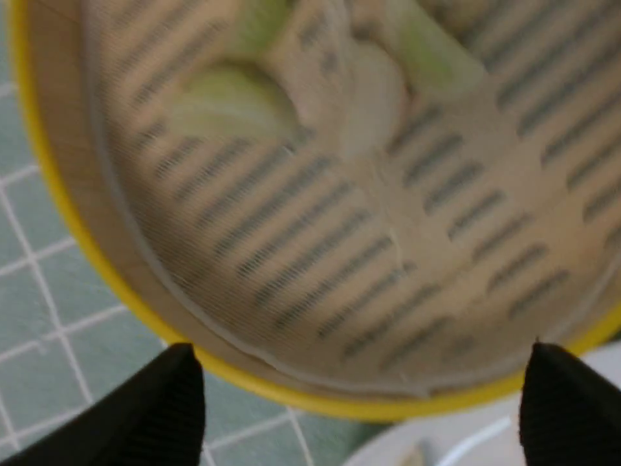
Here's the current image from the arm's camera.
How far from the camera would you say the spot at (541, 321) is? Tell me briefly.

The camera is separated from the spot at (541, 321) by 0.235 meters.

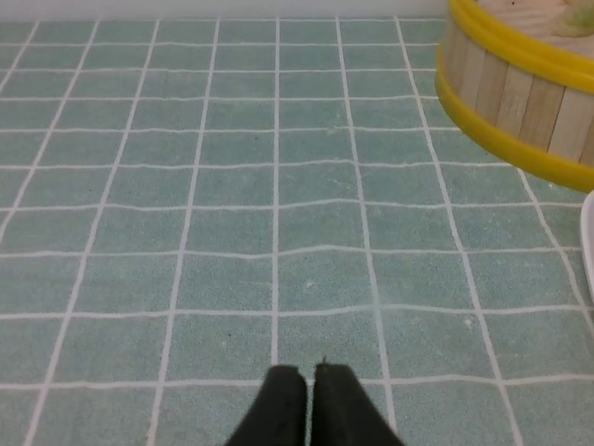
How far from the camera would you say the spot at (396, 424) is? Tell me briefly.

The camera is separated from the spot at (396, 424) by 0.269 meters.

